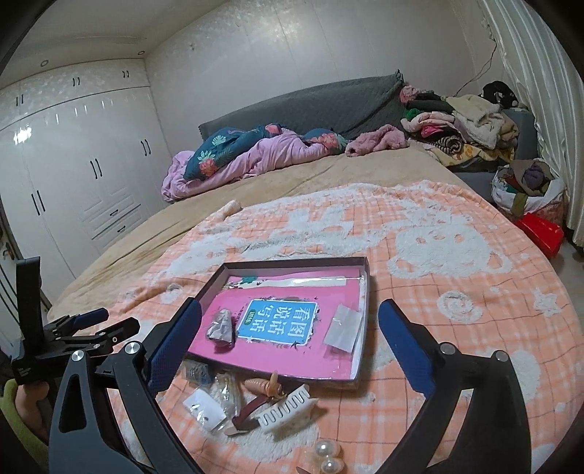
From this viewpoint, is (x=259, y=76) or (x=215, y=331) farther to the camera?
(x=259, y=76)

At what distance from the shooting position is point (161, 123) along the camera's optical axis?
7.935 ft

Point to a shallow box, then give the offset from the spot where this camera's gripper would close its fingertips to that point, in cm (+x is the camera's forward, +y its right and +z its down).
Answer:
(366, 287), offset (20.4, 11.9, 4.0)

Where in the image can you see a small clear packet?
[343,326]

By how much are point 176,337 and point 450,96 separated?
243.4cm

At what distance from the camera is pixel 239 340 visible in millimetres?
322

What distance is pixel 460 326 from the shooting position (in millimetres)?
222

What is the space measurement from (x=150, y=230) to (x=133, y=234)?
224mm

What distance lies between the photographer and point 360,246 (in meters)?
0.466

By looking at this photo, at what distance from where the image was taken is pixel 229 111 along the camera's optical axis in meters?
2.154

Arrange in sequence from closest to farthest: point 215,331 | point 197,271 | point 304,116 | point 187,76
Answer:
point 215,331 → point 197,271 → point 304,116 → point 187,76

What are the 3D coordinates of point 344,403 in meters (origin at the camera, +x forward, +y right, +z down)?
(0.201, 0.062, 0.188)

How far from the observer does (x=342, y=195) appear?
2.456 ft

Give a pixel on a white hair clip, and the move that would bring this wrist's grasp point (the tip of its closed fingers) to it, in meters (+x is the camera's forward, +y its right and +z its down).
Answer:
[288, 406], offset (0.064, -0.003, 0.144)

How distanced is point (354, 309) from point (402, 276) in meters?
0.108

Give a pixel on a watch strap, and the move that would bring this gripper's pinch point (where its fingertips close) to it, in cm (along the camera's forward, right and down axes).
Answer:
(248, 414), offset (6.7, -4.9, 16.4)

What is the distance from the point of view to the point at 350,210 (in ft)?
2.078

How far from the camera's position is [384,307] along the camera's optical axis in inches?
4.17

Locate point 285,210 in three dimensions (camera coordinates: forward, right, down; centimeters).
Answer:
(75.7, -1.4, -9.9)

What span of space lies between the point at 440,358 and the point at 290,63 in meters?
2.467

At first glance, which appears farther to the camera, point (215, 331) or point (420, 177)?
point (420, 177)

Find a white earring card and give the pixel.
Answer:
[204,408]
